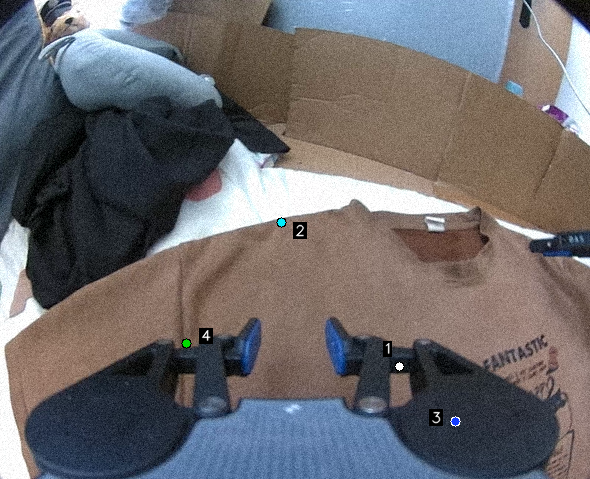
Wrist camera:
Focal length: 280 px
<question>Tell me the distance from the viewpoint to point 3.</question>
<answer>4.8cm.</answer>
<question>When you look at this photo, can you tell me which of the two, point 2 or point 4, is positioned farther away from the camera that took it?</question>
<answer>Point 2.</answer>
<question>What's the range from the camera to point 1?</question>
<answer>8.9cm.</answer>
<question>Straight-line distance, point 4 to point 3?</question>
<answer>16.7cm.</answer>
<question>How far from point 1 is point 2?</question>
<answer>19.7cm.</answer>
